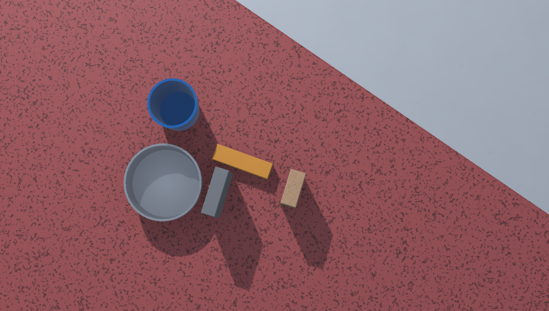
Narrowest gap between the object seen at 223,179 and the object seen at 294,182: 0.063 meters
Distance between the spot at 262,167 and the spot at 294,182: 0.063 meters
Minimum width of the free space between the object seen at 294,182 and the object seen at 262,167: 0.021 meters
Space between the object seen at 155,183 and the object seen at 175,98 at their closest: 0.017 meters
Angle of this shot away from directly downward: 5°
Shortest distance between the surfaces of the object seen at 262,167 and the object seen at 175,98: 0.037 meters
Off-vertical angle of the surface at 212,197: 90°
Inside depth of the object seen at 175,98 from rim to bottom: 0.056 meters
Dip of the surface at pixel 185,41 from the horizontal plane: 0°
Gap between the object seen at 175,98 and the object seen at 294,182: 0.123 meters
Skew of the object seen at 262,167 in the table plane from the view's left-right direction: 20°
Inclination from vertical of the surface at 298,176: 90°
